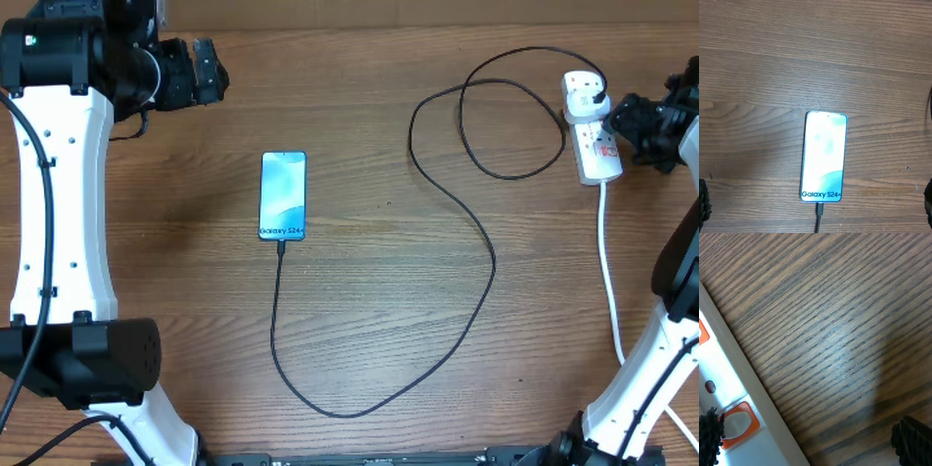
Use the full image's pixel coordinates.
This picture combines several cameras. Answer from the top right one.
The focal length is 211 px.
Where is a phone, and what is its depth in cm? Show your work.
Location: (824, 155)
Endpoints: (820, 202), (827, 112)
Size in pixels = sqrt((827 - 820)**2 + (202 - 112)**2) = 90 px
Actual size ~ 15.8 cm
Distance from the camera = focal length * actual size / size in pixels = 211 * 15.8 / 90 = 37.0 cm
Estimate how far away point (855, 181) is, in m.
0.392
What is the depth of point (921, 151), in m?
0.425
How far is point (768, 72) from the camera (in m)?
0.366
